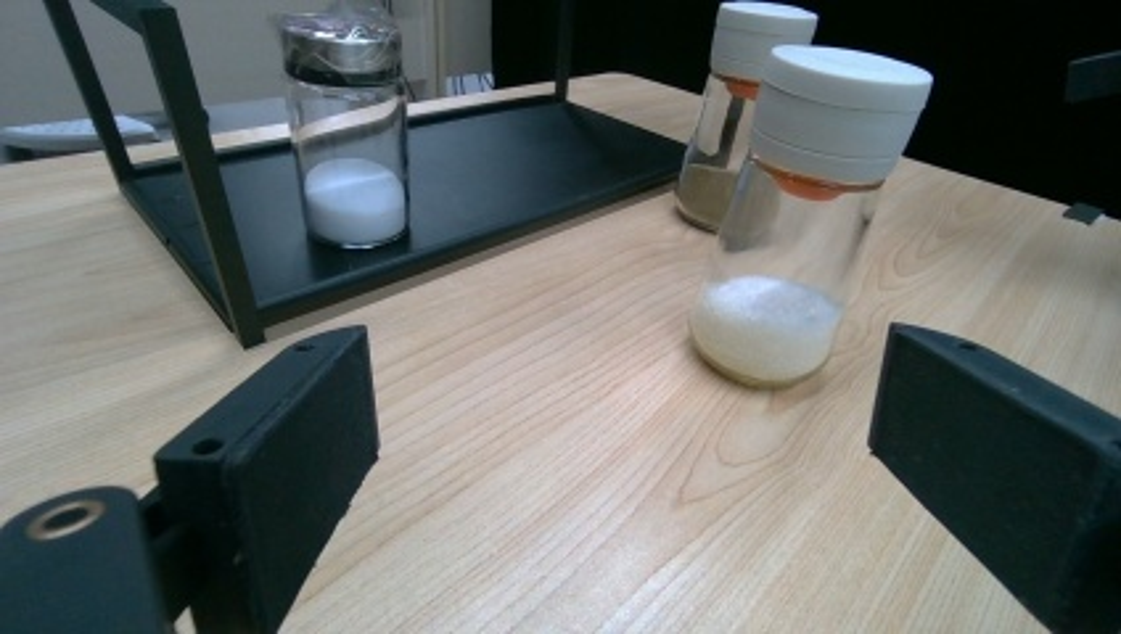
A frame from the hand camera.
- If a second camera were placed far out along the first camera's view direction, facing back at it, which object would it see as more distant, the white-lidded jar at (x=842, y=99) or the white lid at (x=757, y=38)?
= the white-lidded jar
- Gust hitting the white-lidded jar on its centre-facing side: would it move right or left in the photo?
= right
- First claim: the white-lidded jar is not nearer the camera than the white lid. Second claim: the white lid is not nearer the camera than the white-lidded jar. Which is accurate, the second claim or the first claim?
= the second claim
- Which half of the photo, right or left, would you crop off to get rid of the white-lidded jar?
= right
